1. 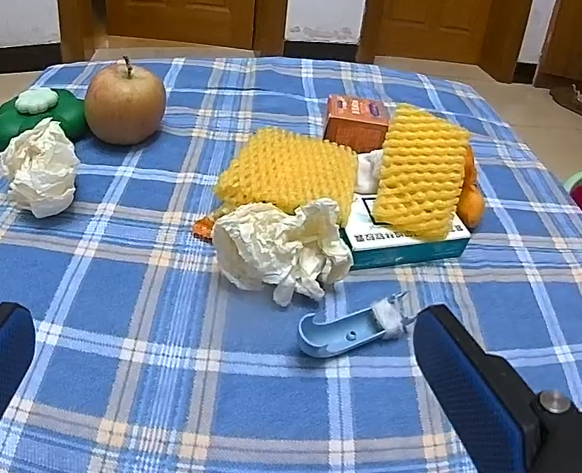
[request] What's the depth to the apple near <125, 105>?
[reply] 317 mm.
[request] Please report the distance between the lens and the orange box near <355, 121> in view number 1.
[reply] 340 mm.
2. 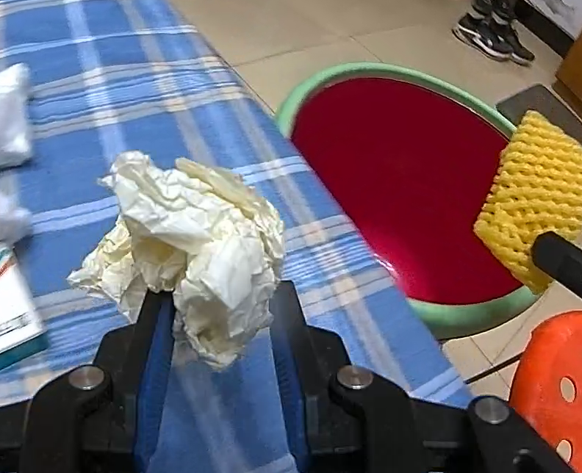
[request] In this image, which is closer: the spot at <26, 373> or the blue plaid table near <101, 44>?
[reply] The spot at <26, 373>.
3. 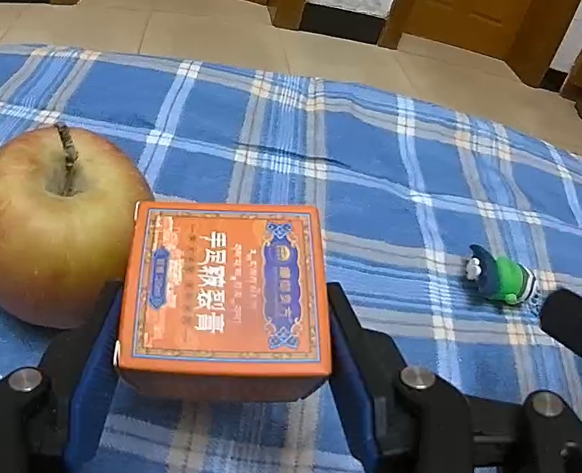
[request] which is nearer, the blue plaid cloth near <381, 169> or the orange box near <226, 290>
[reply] The orange box.
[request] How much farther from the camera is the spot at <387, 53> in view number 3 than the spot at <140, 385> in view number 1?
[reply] 1525 mm.
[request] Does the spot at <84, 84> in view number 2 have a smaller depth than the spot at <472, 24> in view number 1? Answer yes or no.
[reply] Yes.
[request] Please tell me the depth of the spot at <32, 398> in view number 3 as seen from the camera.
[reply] 68 mm.
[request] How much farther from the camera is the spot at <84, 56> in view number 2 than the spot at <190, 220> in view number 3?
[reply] 163 mm.
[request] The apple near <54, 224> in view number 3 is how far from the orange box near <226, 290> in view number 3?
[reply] 58 mm.
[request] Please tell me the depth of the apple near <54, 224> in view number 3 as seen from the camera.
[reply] 118 mm.
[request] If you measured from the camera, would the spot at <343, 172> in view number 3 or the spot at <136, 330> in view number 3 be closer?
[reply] The spot at <136, 330> in view number 3.
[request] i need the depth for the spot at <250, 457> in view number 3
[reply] 143 mm.
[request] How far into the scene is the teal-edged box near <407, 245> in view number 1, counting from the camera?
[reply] 278 mm.
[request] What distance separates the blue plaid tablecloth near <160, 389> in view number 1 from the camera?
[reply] 202 mm.
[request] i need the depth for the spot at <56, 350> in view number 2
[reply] 174 mm.
